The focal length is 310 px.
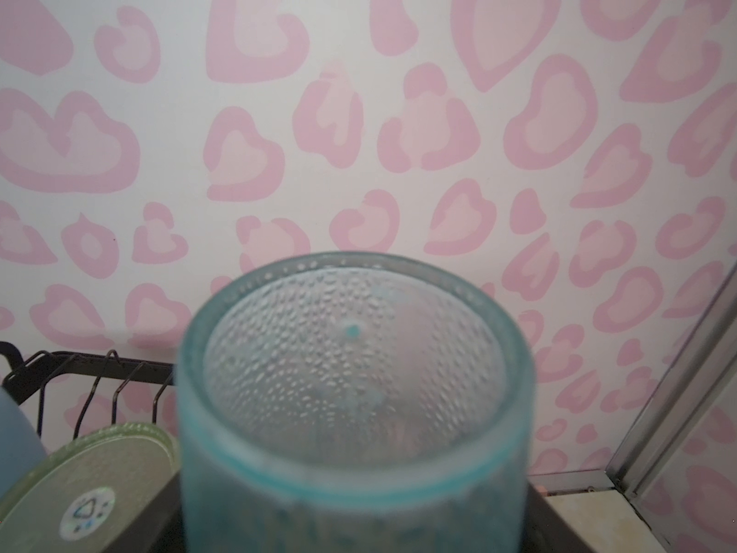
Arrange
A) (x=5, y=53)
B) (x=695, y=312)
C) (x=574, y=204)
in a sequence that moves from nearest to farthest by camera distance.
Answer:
1. (x=5, y=53)
2. (x=574, y=204)
3. (x=695, y=312)

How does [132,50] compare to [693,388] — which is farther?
[693,388]

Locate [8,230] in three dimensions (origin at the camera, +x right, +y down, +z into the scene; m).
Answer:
(-0.274, -0.033, 0.212)

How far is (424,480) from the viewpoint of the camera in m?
0.071

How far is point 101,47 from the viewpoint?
0.599 ft

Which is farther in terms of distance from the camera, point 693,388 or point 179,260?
point 693,388

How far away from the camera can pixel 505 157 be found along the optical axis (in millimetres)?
254

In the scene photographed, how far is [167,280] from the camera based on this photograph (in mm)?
249

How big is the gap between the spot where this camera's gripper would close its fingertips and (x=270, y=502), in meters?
0.032

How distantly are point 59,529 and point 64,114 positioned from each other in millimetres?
235

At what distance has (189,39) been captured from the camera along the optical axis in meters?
0.190

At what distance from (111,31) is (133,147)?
64 millimetres

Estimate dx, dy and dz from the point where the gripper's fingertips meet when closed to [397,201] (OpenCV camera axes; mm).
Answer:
(31, -108, 162)

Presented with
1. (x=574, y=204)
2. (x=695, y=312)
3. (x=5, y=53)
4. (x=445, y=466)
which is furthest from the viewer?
(x=695, y=312)

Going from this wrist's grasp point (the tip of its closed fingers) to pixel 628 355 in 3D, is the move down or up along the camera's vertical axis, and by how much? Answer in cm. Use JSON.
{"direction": "down", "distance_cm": 3.2}

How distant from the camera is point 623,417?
1.384 ft

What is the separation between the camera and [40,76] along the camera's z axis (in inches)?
7.17

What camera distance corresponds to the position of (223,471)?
6.5 cm

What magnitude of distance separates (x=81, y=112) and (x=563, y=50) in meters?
0.334

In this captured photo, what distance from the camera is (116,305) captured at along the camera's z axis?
249 millimetres

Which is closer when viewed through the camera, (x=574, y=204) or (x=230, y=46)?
(x=230, y=46)

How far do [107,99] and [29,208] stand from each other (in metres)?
0.101

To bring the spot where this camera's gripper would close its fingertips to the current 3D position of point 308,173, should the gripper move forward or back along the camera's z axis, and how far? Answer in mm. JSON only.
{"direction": "forward", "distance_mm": 141}

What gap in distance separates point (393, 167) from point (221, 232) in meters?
0.145

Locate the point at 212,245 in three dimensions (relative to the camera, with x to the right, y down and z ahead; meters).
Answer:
(-0.129, -0.024, 0.244)

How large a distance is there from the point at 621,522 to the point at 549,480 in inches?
2.92

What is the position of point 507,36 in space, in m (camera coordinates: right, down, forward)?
(0.094, -0.153, 0.221)
